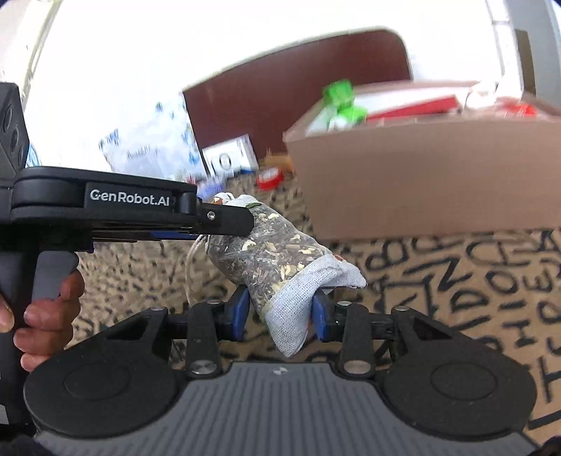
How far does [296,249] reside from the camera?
0.14 metres

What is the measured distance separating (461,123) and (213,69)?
54.2 centimetres

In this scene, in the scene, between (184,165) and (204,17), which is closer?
(204,17)

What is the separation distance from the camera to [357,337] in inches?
2.81

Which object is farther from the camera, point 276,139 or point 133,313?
point 276,139

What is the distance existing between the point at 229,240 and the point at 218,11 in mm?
568

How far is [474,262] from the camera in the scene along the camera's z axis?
0.18 meters

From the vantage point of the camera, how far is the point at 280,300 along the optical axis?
121 mm

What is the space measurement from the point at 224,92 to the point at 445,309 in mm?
549

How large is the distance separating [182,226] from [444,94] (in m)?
0.44

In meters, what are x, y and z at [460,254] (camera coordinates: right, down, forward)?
(0.163, 0.023, 0.197)

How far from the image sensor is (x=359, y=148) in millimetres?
200

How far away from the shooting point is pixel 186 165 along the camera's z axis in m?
0.65

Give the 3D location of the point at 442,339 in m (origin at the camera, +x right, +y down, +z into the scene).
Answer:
(0.052, 0.036, 0.068)

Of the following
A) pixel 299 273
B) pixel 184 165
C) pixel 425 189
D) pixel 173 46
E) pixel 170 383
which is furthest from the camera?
pixel 184 165

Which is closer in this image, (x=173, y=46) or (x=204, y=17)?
(x=204, y=17)

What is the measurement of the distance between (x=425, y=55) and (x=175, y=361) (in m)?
0.58

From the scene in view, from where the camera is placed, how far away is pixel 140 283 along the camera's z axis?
32.8 centimetres

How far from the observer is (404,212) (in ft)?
0.73

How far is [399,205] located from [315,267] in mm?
136

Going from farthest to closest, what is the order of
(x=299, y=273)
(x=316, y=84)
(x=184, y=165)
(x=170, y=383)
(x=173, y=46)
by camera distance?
(x=184, y=165) → (x=173, y=46) → (x=316, y=84) → (x=299, y=273) → (x=170, y=383)

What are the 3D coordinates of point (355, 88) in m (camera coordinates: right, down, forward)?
(0.127, -0.240, 0.390)

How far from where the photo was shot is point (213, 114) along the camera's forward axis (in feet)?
1.77
